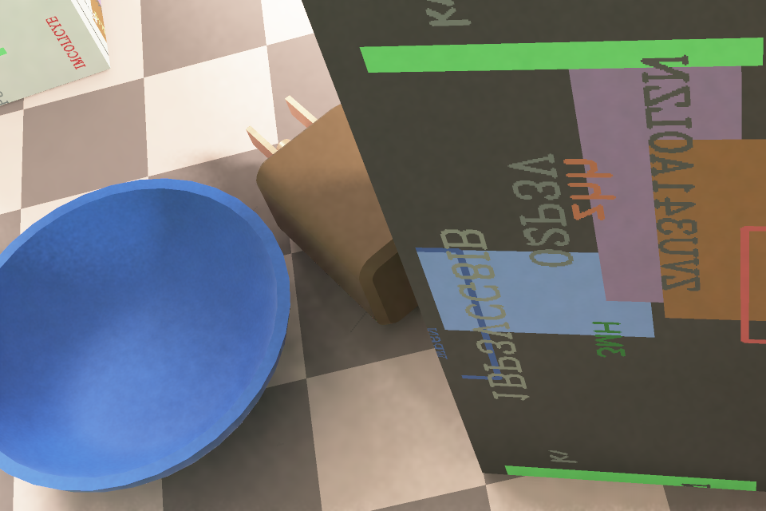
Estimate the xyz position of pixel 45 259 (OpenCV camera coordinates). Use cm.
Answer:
(-8.3, 0.1, 33.2)

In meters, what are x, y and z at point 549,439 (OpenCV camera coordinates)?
(0.034, 0.037, 0.272)

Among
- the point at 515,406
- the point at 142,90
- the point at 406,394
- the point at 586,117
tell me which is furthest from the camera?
the point at 142,90

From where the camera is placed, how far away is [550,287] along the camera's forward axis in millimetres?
223

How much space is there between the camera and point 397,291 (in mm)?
309

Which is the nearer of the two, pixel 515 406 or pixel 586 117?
pixel 586 117

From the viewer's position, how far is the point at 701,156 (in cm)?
18.7

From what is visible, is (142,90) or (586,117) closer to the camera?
(586,117)

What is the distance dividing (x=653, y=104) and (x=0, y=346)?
197mm

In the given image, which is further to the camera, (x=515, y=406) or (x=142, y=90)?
(x=142, y=90)

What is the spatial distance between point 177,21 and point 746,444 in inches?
8.47

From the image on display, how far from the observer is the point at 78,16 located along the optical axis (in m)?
0.37

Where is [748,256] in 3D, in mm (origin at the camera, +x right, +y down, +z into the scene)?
(56, 0, 205)

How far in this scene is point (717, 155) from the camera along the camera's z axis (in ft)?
0.61

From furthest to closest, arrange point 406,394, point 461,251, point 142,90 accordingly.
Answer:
point 142,90 > point 406,394 > point 461,251

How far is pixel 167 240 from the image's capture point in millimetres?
335

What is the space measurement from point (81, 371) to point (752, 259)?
0.591 feet

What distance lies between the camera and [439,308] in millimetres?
235

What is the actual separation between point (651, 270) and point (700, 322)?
0.02 meters

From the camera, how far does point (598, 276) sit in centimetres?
21.7

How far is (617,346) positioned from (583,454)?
47 millimetres

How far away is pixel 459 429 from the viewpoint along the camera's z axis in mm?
301
